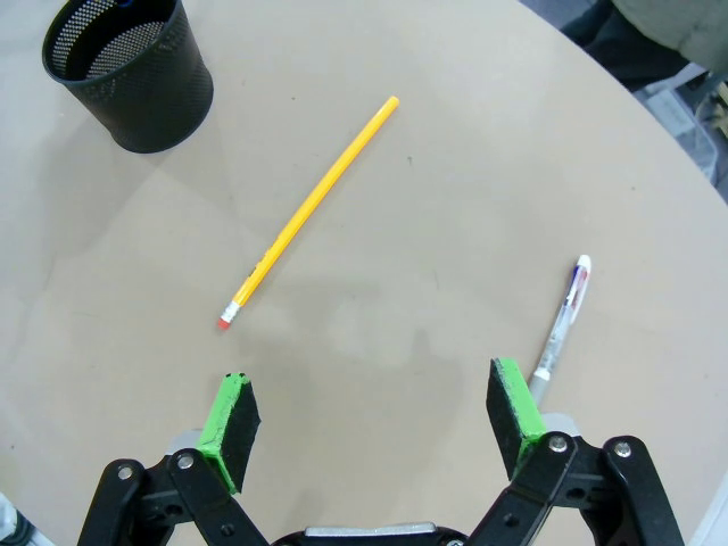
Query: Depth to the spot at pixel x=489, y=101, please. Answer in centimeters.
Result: 27.4 centimeters
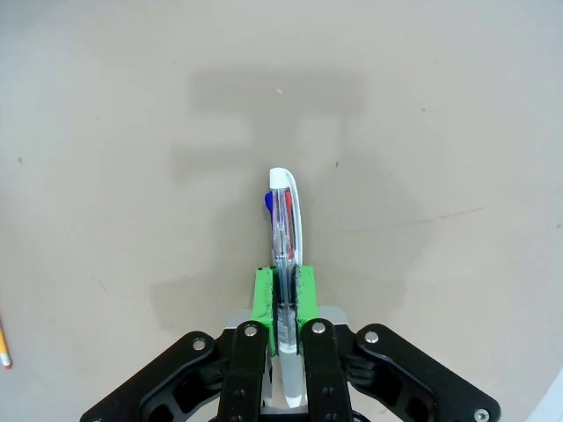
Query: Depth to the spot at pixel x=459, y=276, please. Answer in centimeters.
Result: 16.3 centimeters
